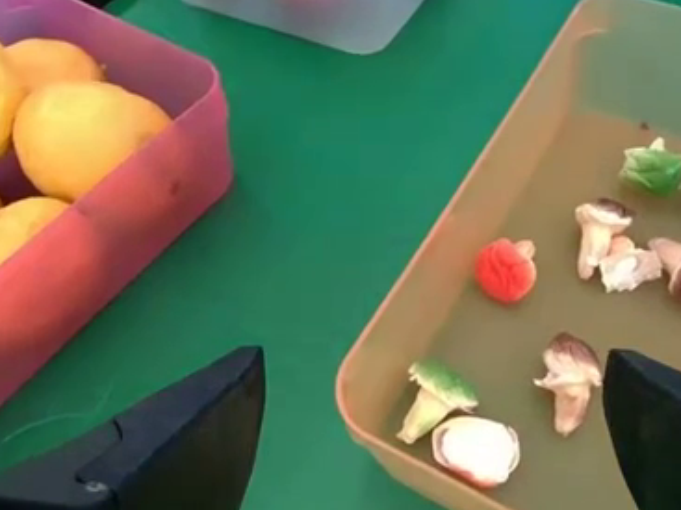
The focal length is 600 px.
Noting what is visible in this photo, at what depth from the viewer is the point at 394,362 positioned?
0.779 ft

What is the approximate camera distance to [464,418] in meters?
0.233

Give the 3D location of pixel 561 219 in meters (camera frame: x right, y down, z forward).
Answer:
(0.112, -0.018, 0.300)

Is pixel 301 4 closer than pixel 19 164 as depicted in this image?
No

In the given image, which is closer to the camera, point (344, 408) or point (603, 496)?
point (344, 408)

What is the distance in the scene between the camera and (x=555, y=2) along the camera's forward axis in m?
0.402

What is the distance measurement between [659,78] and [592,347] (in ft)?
0.491

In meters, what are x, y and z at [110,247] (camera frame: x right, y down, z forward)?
(-0.105, -0.003, 0.279)

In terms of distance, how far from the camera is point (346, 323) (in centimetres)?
28.4

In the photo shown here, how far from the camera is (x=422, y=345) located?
0.263 metres

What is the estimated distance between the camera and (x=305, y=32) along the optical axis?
401 millimetres

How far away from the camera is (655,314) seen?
266 mm

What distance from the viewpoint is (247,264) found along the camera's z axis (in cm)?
31.1

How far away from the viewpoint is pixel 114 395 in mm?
277

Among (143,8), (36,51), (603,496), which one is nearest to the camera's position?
(603,496)

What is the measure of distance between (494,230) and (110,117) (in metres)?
0.192

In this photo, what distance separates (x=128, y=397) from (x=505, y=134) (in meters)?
0.206

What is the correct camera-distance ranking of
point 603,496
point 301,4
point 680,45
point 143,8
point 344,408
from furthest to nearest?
point 143,8, point 301,4, point 680,45, point 603,496, point 344,408

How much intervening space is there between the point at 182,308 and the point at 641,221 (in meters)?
0.232

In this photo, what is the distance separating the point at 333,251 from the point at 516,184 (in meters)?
0.099

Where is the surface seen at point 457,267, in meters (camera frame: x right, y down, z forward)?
(0.052, 0.006, 0.264)

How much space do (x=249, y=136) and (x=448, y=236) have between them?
0.170 m

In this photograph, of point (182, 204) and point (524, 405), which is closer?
point (524, 405)
